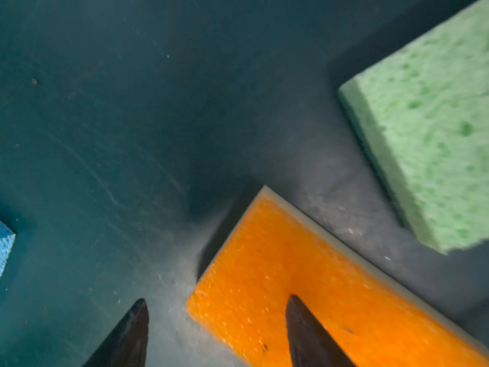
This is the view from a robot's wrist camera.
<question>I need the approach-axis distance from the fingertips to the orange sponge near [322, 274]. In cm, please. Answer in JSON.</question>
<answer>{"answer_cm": 0.7}</answer>
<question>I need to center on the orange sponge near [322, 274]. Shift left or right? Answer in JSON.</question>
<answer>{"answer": "right"}</answer>
